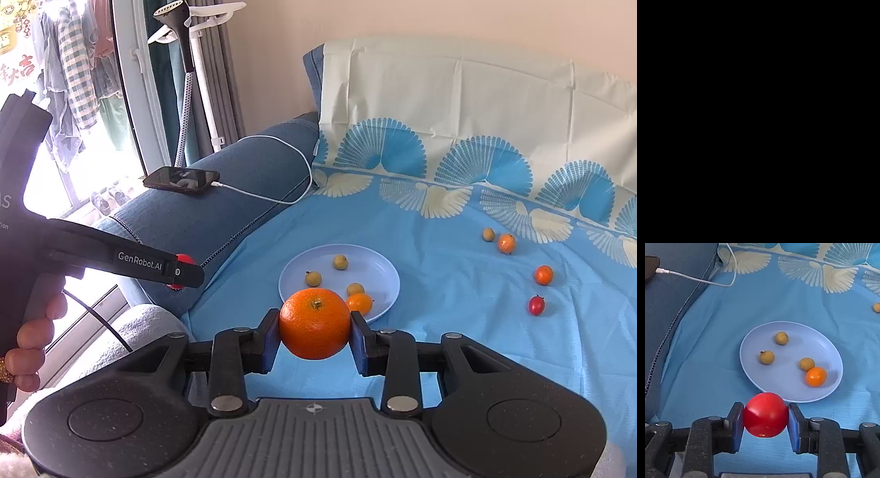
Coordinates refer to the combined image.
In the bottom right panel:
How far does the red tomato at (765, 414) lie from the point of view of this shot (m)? 0.136
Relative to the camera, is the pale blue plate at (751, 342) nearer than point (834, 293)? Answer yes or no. yes
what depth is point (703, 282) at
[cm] 56.6
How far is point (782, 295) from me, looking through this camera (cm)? 59.3
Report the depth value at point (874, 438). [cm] 8.3
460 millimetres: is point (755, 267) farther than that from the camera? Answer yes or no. yes
